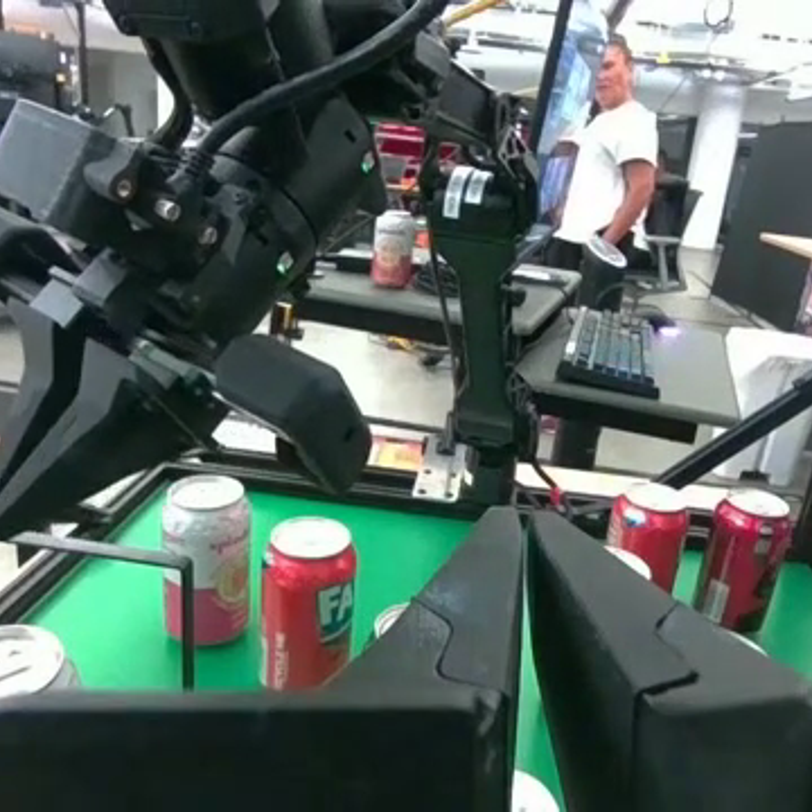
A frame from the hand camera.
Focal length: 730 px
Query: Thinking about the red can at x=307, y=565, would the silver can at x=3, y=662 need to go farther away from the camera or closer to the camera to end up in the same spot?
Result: Farther.
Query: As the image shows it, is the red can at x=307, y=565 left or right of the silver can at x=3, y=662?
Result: Right.
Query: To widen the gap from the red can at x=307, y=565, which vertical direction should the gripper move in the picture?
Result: Up.
